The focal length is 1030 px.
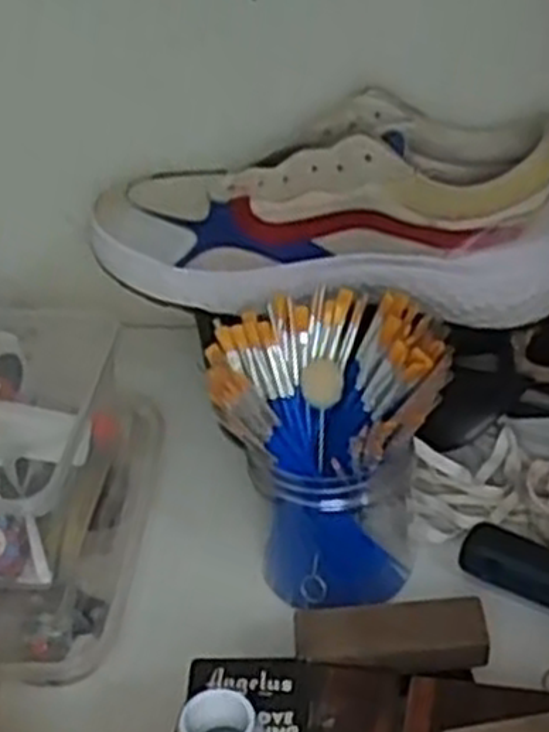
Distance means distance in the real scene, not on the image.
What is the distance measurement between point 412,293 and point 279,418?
15.6 cm

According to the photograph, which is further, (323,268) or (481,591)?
(323,268)

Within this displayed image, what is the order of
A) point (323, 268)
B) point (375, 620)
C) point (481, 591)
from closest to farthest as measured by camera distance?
point (375, 620), point (481, 591), point (323, 268)

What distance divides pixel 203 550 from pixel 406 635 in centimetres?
15.4

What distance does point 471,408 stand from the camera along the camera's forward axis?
0.630m

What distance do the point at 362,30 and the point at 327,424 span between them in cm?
32.8

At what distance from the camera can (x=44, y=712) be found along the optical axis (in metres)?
0.503

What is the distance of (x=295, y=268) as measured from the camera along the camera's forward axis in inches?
24.96

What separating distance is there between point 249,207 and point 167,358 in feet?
0.577

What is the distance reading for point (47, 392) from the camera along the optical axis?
2.066 feet

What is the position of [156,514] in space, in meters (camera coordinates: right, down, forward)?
(-0.070, 0.089, 0.611)

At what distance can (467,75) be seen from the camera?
2.548 feet

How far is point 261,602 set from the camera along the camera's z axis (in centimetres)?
57.2

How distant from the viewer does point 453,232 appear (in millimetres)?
612

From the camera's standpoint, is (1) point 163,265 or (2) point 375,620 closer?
(2) point 375,620

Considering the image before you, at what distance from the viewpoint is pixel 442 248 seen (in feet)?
2.022

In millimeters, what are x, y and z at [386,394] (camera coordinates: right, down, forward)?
(56, 15, 516)

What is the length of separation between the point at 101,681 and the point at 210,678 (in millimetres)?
109

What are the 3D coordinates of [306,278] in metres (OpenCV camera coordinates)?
(0.020, -0.050, 0.638)

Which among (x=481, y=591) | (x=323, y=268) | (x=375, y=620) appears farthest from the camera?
(x=323, y=268)

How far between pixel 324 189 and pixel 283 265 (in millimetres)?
52

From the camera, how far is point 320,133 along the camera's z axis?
65.6 cm
